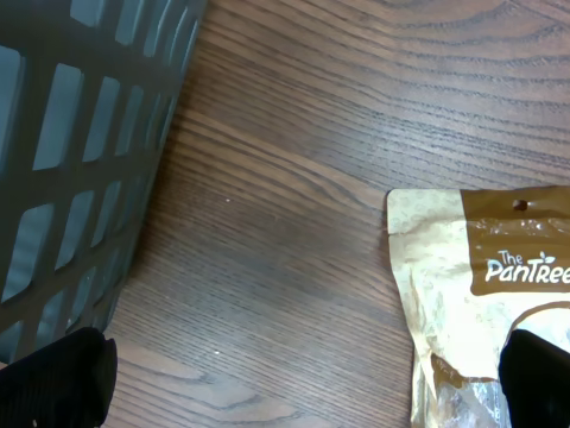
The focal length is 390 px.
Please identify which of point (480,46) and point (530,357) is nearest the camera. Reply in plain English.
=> Pretty sure it's point (530,357).
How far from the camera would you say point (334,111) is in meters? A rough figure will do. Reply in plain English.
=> Point (334,111) sits about 0.23 m away.
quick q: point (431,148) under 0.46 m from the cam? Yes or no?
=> yes
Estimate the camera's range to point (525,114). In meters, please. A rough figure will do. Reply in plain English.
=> 0.22 m or so.
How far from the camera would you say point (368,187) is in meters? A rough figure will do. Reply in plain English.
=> Point (368,187) sits about 0.24 m away.
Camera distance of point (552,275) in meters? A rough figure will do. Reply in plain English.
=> Point (552,275) sits about 0.23 m away.
